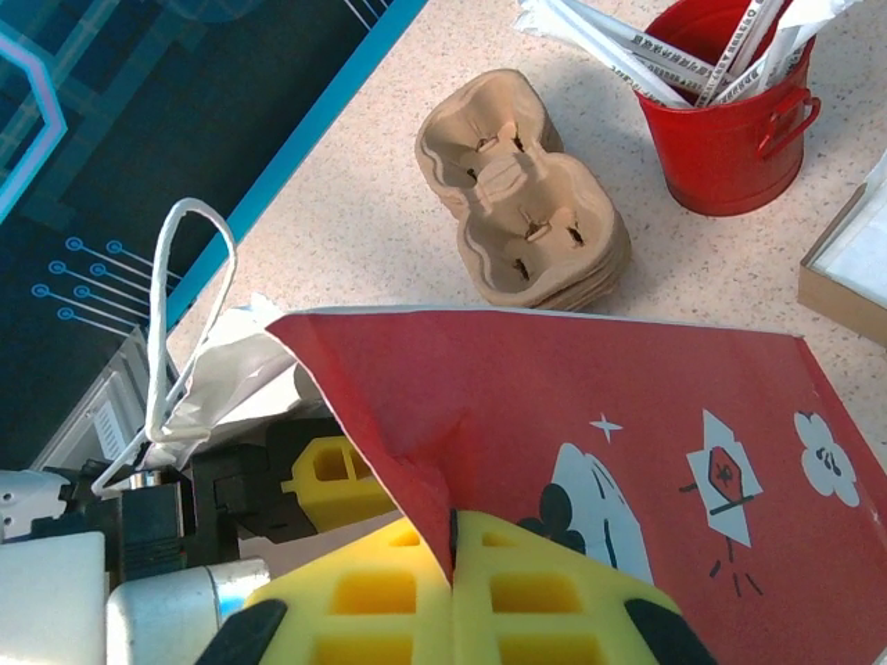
1. From this vantage point, how far off is the cardboard cup carrier? Answer in a sentence.
Measured from the camera, the cardboard cup carrier is 0.394m away.
2. width of the cardboard cup carrier? Answer in a sentence.
Width-wise, the cardboard cup carrier comes in at 0.101m.
